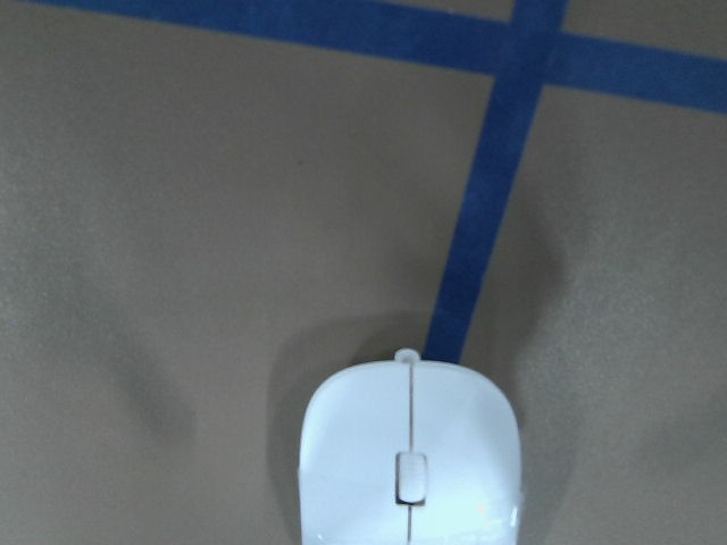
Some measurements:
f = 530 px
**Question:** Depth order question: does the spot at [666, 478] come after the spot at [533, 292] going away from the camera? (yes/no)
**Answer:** Yes.

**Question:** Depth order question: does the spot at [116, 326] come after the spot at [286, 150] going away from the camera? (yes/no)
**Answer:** Yes.

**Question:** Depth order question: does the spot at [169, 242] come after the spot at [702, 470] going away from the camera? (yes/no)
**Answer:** No.

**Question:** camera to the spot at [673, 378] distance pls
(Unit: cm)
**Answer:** 14.2

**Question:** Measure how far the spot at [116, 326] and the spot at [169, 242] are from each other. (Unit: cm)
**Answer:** 3.1

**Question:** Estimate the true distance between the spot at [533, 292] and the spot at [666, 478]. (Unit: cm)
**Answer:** 8.1

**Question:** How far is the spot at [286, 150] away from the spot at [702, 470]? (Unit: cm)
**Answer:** 15.2

